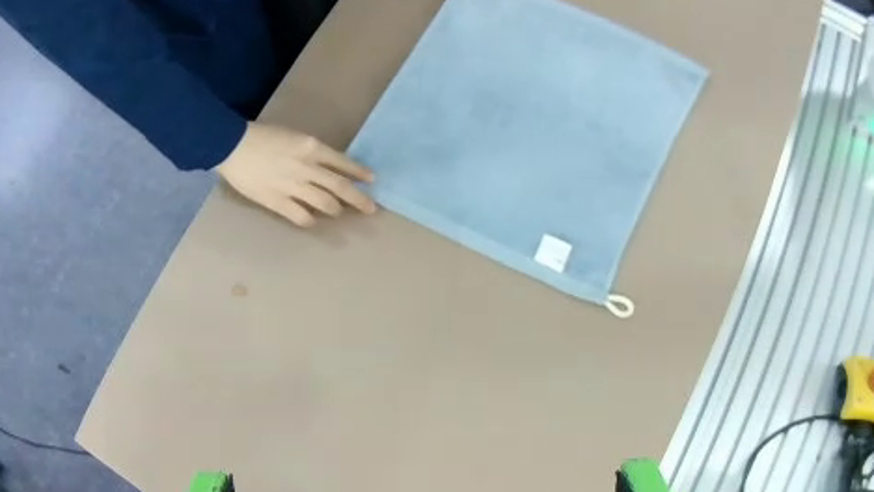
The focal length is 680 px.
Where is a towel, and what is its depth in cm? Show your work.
Position in the image: (532, 138)
Opposite edges: (399, 70), (653, 187)
Span in pixels = sqrt((653 - 399)^2 + (187 - 70)^2) = 280 px
Real span ≈ 33.4 cm
Distance from the camera = focal length * real span / span in pixels = 680 * 33.4 / 280 = 81.1 cm
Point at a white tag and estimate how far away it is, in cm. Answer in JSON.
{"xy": [554, 250], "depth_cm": 72.5}
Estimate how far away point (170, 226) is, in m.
1.776
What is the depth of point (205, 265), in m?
0.763
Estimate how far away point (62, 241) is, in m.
1.810
